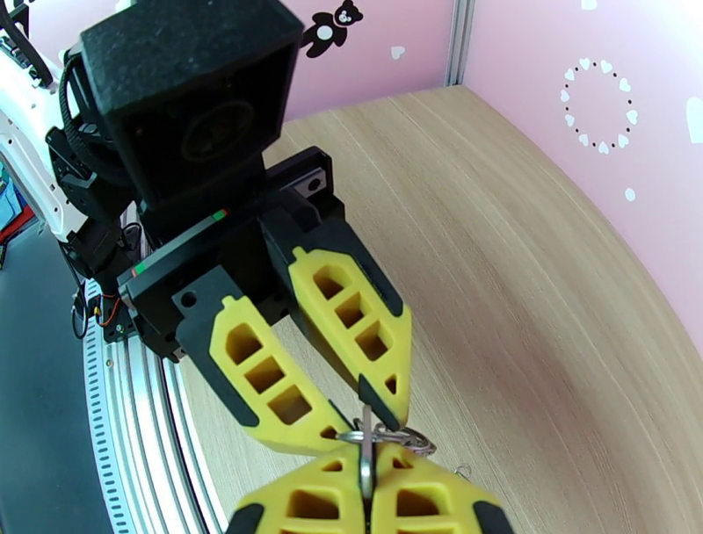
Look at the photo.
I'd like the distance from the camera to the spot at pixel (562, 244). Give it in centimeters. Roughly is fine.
50 centimeters
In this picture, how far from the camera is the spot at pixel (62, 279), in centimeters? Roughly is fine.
46 centimeters
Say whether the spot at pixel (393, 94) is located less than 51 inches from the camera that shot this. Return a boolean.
true
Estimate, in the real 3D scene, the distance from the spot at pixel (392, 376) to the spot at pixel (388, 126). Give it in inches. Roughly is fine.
25 inches
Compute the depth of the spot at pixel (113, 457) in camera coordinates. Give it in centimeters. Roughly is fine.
32 centimeters
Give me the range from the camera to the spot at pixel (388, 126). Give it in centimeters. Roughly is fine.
65 centimeters
